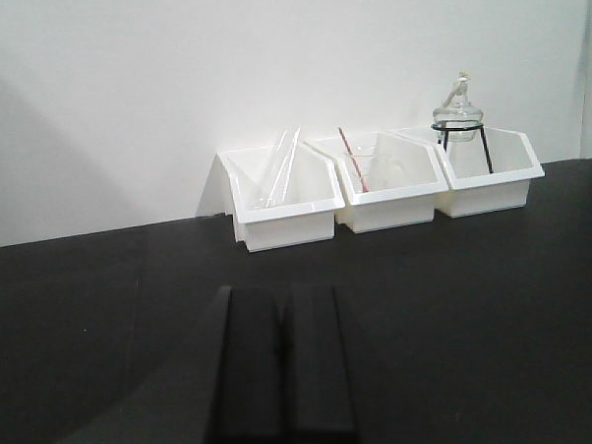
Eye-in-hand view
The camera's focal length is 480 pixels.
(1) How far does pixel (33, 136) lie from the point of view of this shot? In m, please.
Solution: 0.761 m
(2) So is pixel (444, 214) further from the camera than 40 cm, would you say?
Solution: Yes
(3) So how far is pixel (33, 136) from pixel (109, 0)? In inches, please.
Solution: 9.6 in
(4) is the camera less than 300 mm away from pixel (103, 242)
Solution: No
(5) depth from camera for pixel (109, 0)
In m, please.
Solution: 0.729 m
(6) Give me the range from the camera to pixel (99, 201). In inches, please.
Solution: 32.2 in
